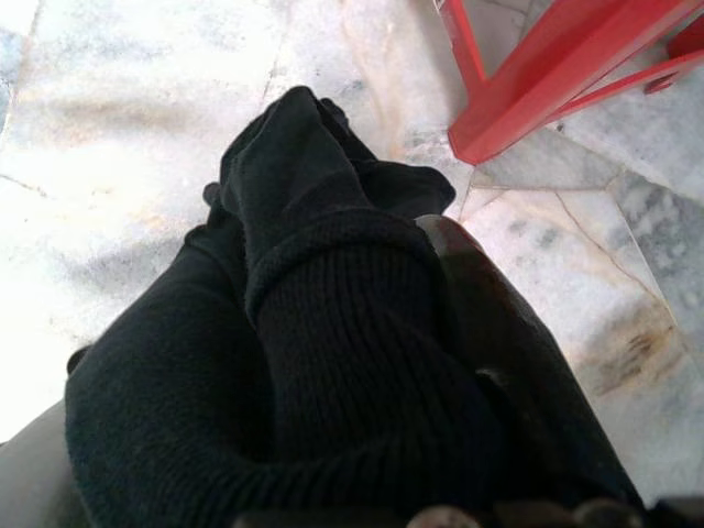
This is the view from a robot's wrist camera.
Is the point at column 179, row 382 less than 10 cm out from the lens?
A. Yes
B. No
Answer:
A
I want to know how far the point at column 385, row 505 is from the point at column 179, row 382.
A. 0.4 cm
B. 1.7 cm
C. 3.6 cm
D. 0.8 cm
Answer:
C
depth of the point at column 355, row 56
A. 269.0 cm
B. 63.0 cm
C. 130.2 cm
D. 30.5 cm
Answer:
B
Distance from the point at column 57, row 300 to the point at column 673, row 311?
A. 184.2 cm
B. 359.0 cm
C. 94.5 cm
Answer:
C
Measure the point at column 570, row 343 to the point at column 355, row 56, straight line.
A. 37.7 cm
B. 80.2 cm
C. 55.0 cm
Answer:
C
What's the camera's distance to the point at column 570, row 343?
A. 71.2 cm
B. 18.4 cm
C. 36.2 cm
D. 9.3 cm
Answer:
A
Does the gap between the lens and the point at column 673, row 311 exceed 200 cm?
A. No
B. Yes
Answer:
A
